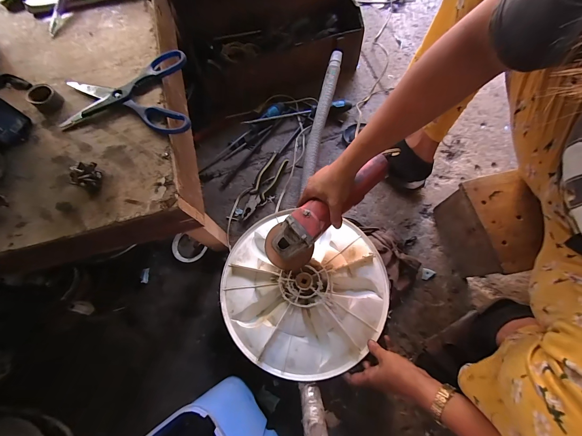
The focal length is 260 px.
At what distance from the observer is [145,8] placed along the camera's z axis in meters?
0.447

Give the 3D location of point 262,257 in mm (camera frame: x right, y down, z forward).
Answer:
(-62, 84, 567)

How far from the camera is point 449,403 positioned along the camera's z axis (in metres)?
0.358

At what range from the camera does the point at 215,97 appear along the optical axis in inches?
28.90

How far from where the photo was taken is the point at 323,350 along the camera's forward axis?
19.59 inches

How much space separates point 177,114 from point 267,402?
0.541 metres

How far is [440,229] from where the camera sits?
2.054 feet

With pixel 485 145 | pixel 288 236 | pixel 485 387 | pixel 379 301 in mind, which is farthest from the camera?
pixel 485 145

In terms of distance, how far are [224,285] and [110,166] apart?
12.29 inches

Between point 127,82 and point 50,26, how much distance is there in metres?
0.195

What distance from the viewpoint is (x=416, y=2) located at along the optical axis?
0.930 metres

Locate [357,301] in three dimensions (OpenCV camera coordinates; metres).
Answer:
(0.131, 0.164, 0.520)

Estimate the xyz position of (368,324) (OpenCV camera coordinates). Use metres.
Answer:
(0.151, 0.206, 0.510)

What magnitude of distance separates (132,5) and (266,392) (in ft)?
2.468

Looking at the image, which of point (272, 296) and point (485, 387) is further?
point (272, 296)

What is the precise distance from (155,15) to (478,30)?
485 mm

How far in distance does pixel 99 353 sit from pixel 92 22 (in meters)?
0.674

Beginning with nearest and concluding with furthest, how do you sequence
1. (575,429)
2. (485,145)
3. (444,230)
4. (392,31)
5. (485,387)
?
1. (575,429)
2. (485,387)
3. (444,230)
4. (485,145)
5. (392,31)

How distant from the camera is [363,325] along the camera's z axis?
507mm

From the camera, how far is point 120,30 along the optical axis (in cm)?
43.3

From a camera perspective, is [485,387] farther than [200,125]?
No

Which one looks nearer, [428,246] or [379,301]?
[379,301]

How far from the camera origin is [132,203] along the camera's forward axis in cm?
32.8
